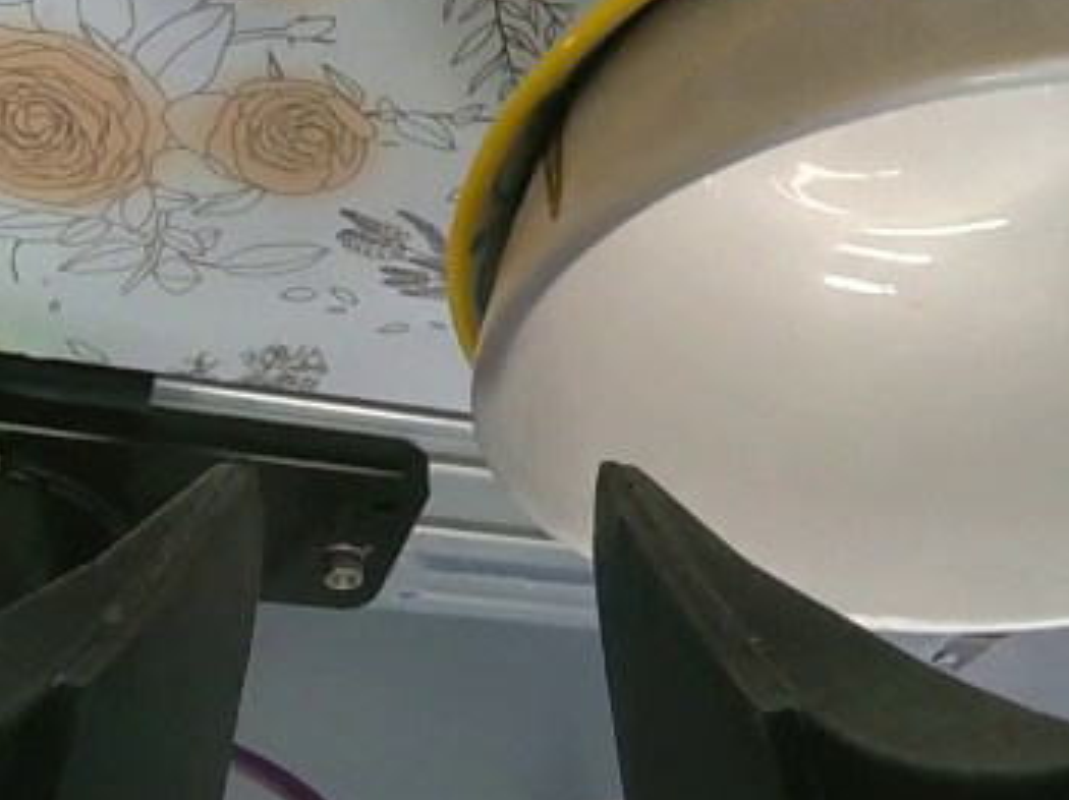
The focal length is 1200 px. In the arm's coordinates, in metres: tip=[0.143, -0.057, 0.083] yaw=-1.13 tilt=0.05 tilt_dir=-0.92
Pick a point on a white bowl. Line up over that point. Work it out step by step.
White bowl: at (966, 242)
Spot straight below the gripper: (406, 96)
Error right in the picture ≈ 0.080 m
Error up in the picture ≈ 0.005 m (measured parallel to the ground, though from here the point appears below the landing spot)
Picture right, in the arm's axes = (cos(yaw), sin(yaw)) = (cos(-1.13), sin(-1.13)) = (0.427, -0.904)
Picture up, in the arm's axes = (-sin(yaw), cos(yaw)) = (0.904, 0.427)
Move = error right * picture right + error up * picture up = 0.080 * (0.427, -0.904) + 0.005 * (0.904, 0.427) = (0.039, -0.070) m
Goal = tip + move = (0.143, -0.057) + (0.039, -0.070) = (0.182, -0.127) m
Length of the move = sqrt(0.039^2 + (-0.070)^2) = 0.080 m
Lined up already (within 0.02 m)? 0.080 >= 0.02, so no
